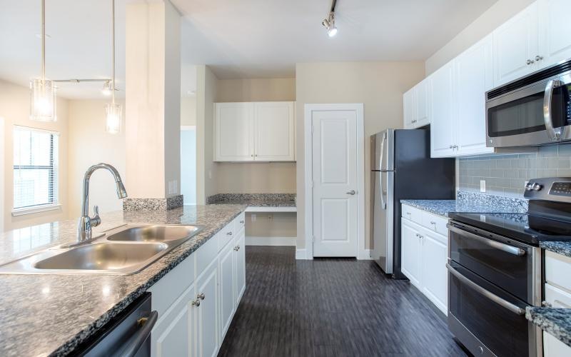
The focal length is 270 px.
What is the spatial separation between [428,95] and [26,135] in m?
6.34

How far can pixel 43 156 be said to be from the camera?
16.4 ft

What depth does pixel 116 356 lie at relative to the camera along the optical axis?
2.22 feet

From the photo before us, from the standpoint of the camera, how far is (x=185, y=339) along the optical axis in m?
1.17

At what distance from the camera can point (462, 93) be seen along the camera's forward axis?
7.66ft

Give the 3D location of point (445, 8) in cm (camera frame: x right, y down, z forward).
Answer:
(150, -159, 248)

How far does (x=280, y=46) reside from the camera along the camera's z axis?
3258 millimetres

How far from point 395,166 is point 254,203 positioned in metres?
2.16

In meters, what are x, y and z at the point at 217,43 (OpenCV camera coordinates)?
(-0.81, -1.61, 3.15)

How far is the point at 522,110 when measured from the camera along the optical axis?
169 centimetres

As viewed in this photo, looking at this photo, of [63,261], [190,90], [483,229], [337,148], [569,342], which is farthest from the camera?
[190,90]

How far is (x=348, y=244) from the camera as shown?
369 centimetres

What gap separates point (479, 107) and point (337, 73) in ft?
6.51

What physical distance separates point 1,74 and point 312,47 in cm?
470

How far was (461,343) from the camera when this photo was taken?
1.88 meters

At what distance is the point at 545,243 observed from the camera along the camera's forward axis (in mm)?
1268

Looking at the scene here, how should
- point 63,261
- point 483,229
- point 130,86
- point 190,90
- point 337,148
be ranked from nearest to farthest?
point 63,261, point 483,229, point 130,86, point 337,148, point 190,90

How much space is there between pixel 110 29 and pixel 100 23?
4.7 inches

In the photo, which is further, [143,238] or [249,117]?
[249,117]

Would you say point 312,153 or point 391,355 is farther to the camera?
point 312,153

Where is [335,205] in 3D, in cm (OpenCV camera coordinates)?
(70, 37, 370)

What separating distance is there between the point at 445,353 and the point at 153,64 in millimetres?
3158

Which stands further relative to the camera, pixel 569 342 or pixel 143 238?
pixel 143 238
